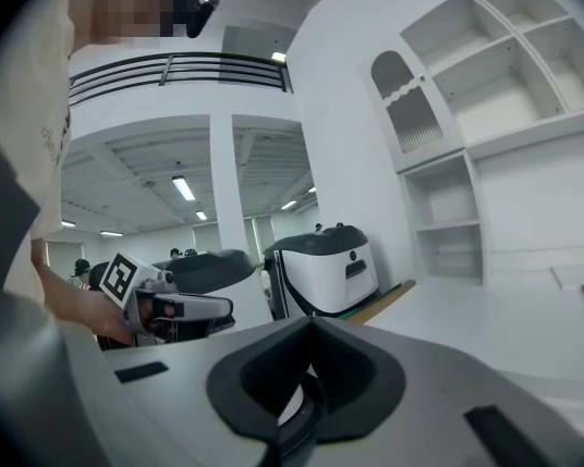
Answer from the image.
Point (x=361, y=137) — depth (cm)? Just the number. 101.5
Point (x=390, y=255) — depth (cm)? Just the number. 96.9
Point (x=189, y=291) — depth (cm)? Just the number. 47.7
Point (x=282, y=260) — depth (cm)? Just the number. 93.2
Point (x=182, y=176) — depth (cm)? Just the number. 230.6
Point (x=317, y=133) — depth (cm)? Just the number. 147.2
